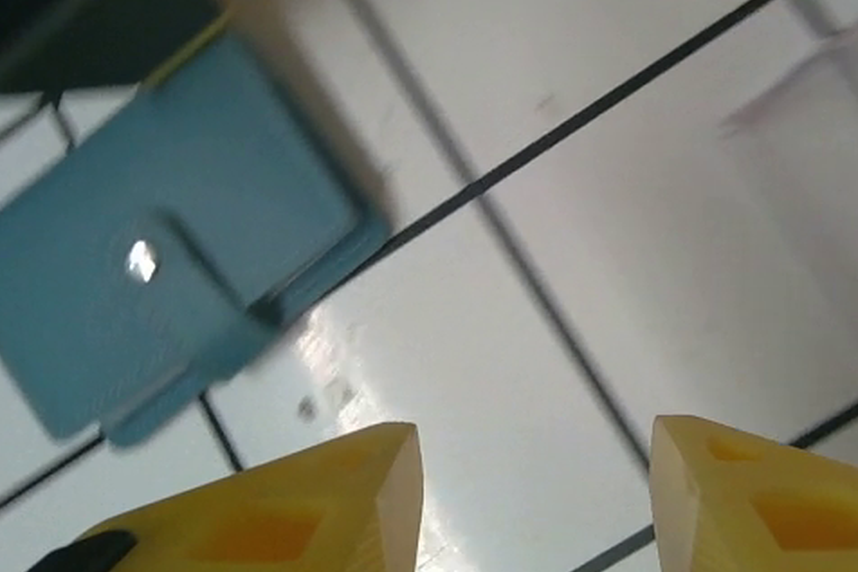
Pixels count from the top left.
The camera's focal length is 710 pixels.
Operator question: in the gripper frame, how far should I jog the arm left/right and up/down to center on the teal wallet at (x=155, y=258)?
Left: 10.1 cm and down: 2.9 cm.
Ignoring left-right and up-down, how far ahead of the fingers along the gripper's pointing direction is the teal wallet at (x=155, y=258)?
9.6 cm.
